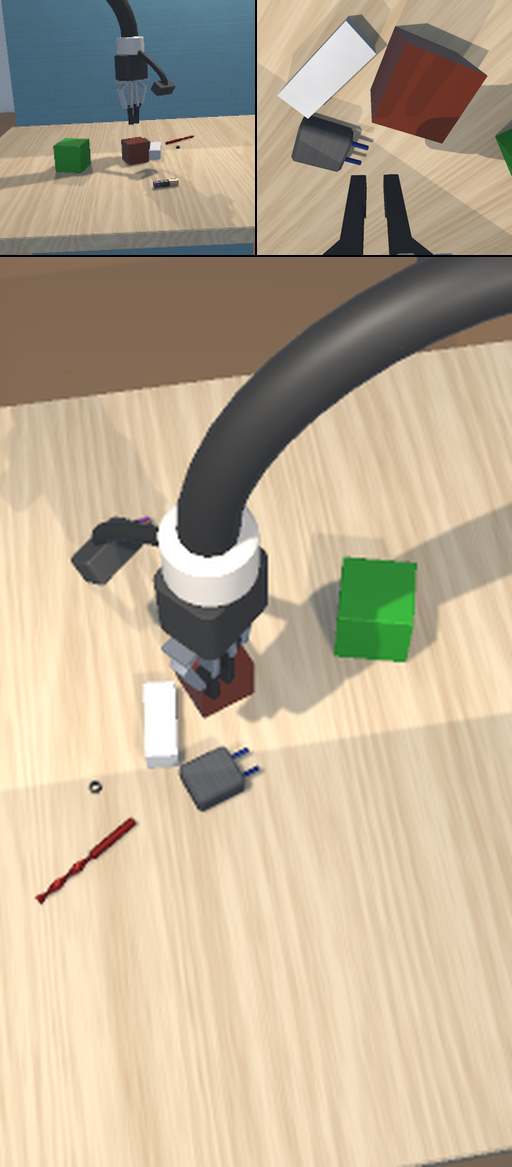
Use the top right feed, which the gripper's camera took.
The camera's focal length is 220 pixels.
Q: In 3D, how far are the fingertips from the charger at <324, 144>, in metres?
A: approx. 0.07m
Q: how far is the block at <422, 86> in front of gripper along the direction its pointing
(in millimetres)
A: approx. 31mm
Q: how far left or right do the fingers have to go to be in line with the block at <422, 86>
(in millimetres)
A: right: 28mm
